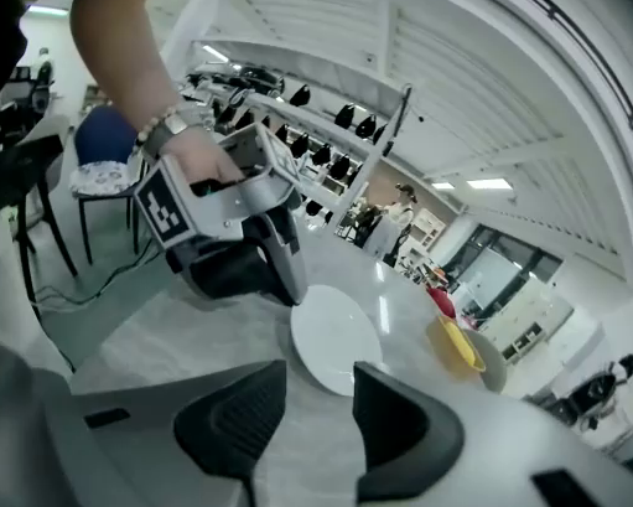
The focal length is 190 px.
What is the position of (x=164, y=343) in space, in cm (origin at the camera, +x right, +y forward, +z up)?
(-13.4, 12.4, -7.6)

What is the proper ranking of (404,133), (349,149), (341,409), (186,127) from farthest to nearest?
(404,133)
(349,149)
(341,409)
(186,127)

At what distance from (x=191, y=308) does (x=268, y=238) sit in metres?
0.11

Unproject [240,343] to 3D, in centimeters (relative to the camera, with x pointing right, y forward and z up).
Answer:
(-7.6, 16.6, -9.0)

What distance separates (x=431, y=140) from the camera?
3.00m

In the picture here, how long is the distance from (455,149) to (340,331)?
3.99 metres

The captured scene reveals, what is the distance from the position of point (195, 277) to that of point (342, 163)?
167.8 cm

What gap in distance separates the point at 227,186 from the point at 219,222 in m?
0.04

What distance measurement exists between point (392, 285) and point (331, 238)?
0.786 ft

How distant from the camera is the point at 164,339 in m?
0.13

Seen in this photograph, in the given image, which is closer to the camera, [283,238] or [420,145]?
[283,238]

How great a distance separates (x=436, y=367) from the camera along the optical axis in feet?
0.95

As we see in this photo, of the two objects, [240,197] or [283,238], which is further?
[283,238]

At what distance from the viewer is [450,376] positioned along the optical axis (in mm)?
285

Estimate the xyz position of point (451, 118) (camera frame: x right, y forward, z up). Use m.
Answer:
(1.877, 2.004, 1.941)

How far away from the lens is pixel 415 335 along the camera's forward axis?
356 millimetres

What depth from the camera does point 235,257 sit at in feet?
0.55

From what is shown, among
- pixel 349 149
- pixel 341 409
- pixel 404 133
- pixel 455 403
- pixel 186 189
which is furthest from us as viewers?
pixel 404 133

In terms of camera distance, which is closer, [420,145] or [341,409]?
[341,409]

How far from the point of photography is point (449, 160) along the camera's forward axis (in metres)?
3.23

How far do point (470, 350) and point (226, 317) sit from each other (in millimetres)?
473

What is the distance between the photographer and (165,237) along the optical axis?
0.373 feet

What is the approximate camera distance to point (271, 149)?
15.6 cm
